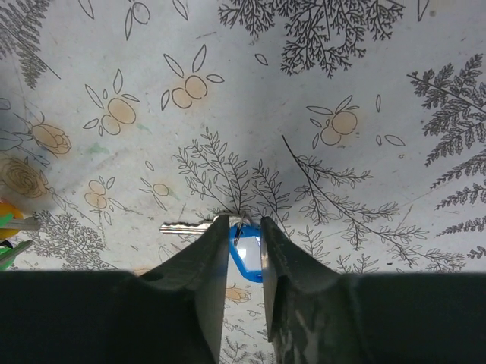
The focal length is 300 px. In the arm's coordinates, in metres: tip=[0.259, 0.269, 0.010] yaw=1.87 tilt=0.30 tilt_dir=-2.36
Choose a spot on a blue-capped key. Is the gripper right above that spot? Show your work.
Blue-capped key: pixel (247, 256)
Going straight down, the gripper lands at: (245, 216)
Error right in the picture ≈ 0.002 m
Error up in the picture ≈ -0.029 m
Picture right, in the arm's axes = (cos(yaw), sin(yaw)) = (cos(1.87), sin(1.87)) = (-0.295, 0.956)
Picture up, in the arm's axes = (-sin(yaw), cos(yaw)) = (-0.956, -0.295)
Move = error right × picture right + error up × picture up = 0.002 × (-0.295, 0.956) + (-0.029) × (-0.956, -0.295) = (0.027, 0.010) m
New position = tip + move = (0.259, 0.269) + (0.027, 0.010) = (0.286, 0.279) m
Length of the move = √(0.027² + 0.010²) = 0.029 m
Lined up (within 0.02 m)? 0.029 ≥ 0.02, so no
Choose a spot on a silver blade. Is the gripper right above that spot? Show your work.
Silver blade: pixel (182, 227)
Going straight down, the gripper lands at: (245, 216)
Error right in the picture ≈ -0.035 m
Error up in the picture ≈ -0.013 m
Picture right, in the arm's axes = (cos(yaw), sin(yaw)) = (cos(1.87), sin(1.87)) = (-0.295, 0.956)
Picture up, in the arm's axes = (-sin(yaw), cos(yaw)) = (-0.956, -0.295)
Move = error right × picture right + error up × picture up = -0.035 × (-0.295, 0.956) + (-0.013) × (-0.956, -0.295) = (0.023, -0.030) m
New position = tip + move = (0.259, 0.269) + (0.023, -0.030) = (0.282, 0.239) m
Length of the move = √(0.023² + (-0.030)²) = 0.038 m
Lined up (within 0.02 m)? 0.038 ≥ 0.02, so no
